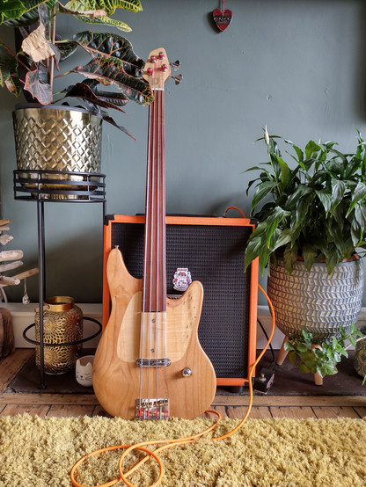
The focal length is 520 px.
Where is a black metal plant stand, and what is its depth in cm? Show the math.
Position in the image: (54, 193)
Edges: (40, 387), (60, 170)
Size in the image = √((60 − 40)² + (387 − 170)²) = 218 px
Real size ≈ 62.5 cm
Distance = focal length × real size / size in the image = 520 × 62.5 / 218 = 149.1 cm
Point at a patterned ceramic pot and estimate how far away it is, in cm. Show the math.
Position in the image: (316, 298)
Edges: (272, 301), (362, 293)
Size in the image = √((362 − 272)² + (301 − 293)²) = 90 px
Real size ≈ 27.7 cm
Distance = focal length × real size / size in the image = 520 × 27.7 / 90 = 160.0 cm
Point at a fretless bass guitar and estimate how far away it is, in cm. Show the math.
Position in the image: (146, 315)
Edges: (151, 417), (154, 51)
Size in the image = √((154 − 151)² + (417 − 51)²) = 366 px
Real size ≈ 101.2 cm
Distance = focal length × real size / size in the image = 520 × 101.2 / 366 = 143.8 cm
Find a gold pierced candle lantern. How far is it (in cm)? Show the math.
Position in the image: (59, 333)
Edges: (56, 374), (62, 296)
Size in the image = √((62 − 56)² + (374 − 296)²) = 78 px
Real size ≈ 24.5 cm
Distance = focal length × real size / size in the image = 520 × 24.5 / 78 = 163.3 cm
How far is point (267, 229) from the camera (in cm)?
144.7
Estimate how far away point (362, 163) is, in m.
1.475
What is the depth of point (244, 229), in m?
1.533
